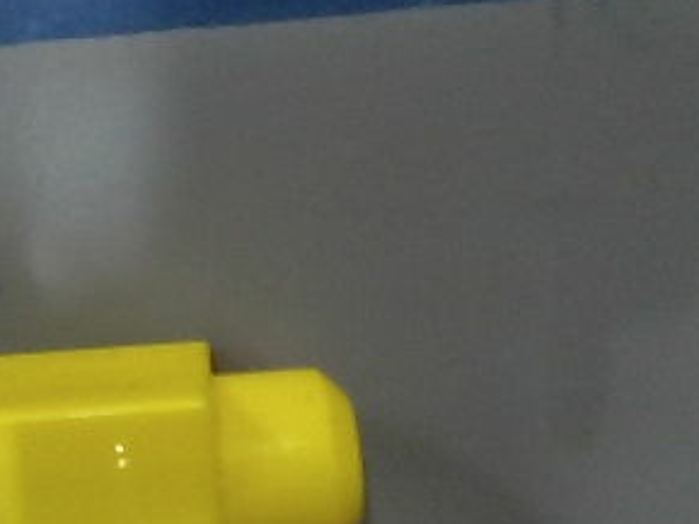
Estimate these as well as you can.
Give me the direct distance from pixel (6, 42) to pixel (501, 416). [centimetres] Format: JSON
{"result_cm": 9.8}

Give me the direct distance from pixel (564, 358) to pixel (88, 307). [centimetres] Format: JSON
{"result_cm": 7.6}

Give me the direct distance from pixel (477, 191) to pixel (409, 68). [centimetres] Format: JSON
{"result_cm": 2.2}

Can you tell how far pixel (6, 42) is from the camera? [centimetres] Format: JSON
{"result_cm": 16.6}

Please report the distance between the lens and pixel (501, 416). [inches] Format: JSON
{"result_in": 7.3}

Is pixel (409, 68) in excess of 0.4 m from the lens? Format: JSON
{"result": false}

